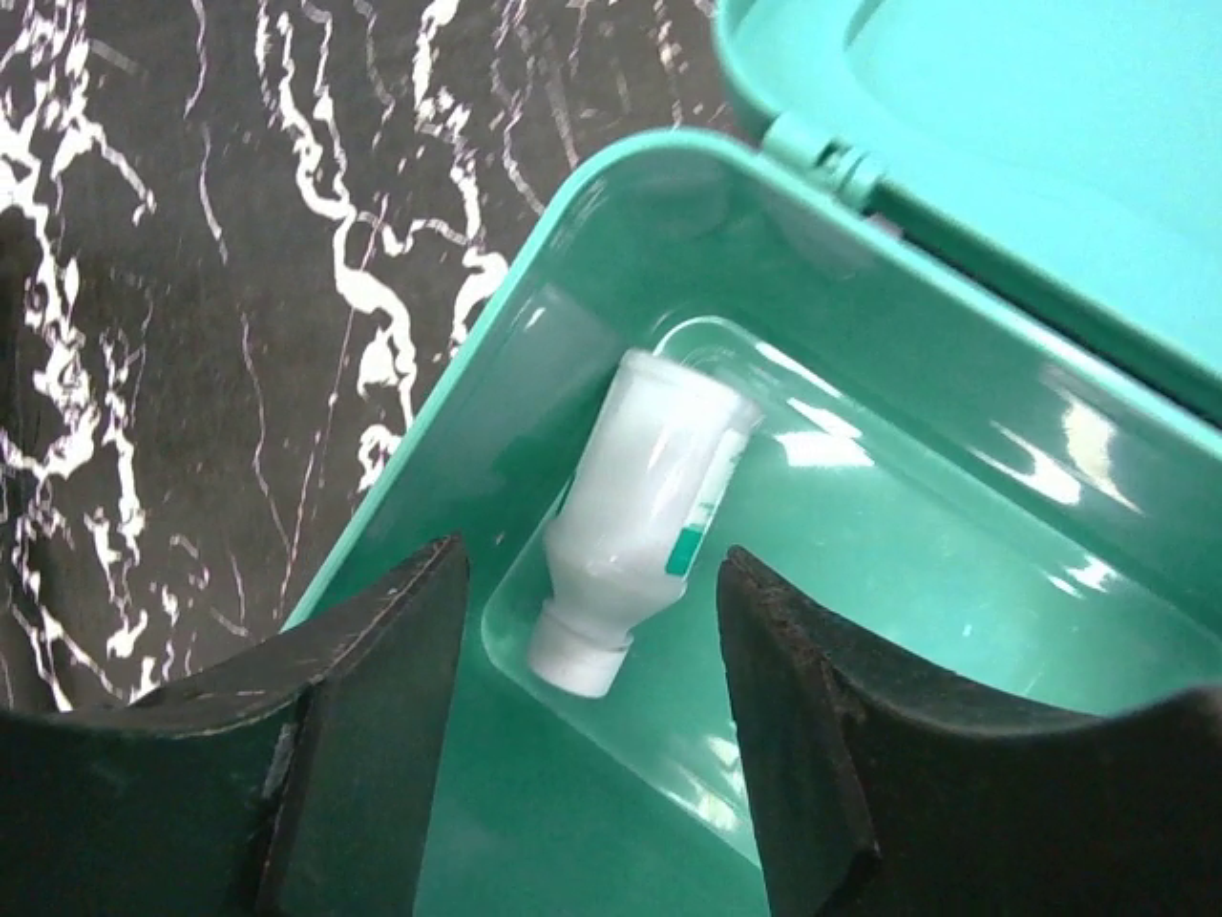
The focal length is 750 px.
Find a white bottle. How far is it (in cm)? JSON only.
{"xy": [642, 516], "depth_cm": 20.8}
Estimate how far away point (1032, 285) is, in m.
0.12
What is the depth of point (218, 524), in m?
0.28
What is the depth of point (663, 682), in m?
0.25
